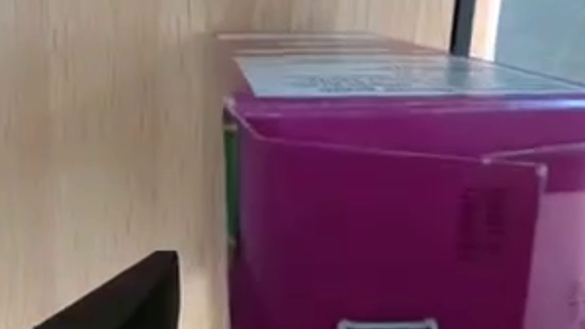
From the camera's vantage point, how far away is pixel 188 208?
186 millimetres

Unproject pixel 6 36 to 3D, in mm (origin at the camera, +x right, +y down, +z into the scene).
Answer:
(-73, -33, 162)

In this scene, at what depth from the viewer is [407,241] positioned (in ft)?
0.209

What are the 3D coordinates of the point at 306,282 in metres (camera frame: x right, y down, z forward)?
(0.001, 0.012, 0.065)

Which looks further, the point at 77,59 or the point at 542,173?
the point at 77,59

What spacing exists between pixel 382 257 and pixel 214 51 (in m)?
0.121

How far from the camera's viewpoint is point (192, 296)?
0.194 metres

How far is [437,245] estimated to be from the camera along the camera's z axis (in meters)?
0.064

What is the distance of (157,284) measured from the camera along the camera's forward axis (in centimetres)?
9.0

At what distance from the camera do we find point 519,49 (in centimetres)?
123.3

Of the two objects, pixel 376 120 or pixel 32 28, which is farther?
pixel 32 28

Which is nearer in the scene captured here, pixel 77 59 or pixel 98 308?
pixel 98 308

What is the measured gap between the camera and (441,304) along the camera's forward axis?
6.5 centimetres

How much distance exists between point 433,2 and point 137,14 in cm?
8.6

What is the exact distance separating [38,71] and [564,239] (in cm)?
14.2

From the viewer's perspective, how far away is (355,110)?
0.063 m

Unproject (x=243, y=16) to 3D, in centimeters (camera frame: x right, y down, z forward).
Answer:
(-1.4, -4.0, 17.5)

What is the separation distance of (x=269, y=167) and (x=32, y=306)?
146 millimetres

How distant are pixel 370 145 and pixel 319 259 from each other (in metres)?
0.013

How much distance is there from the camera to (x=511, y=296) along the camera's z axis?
0.215 ft

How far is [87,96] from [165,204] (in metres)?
0.038
